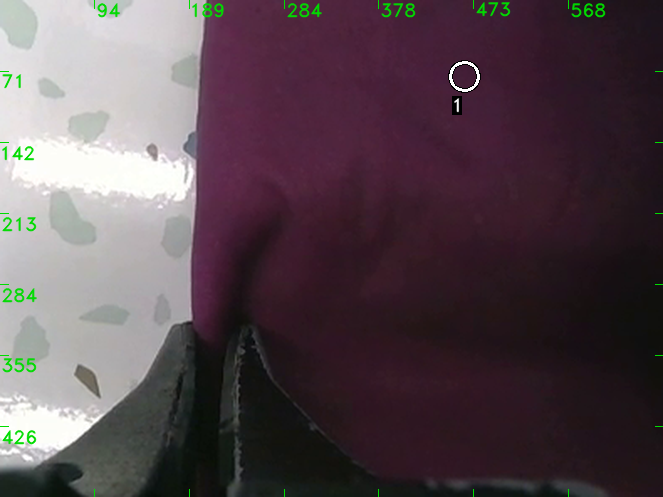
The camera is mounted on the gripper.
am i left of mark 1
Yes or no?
yes

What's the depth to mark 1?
around 183 mm

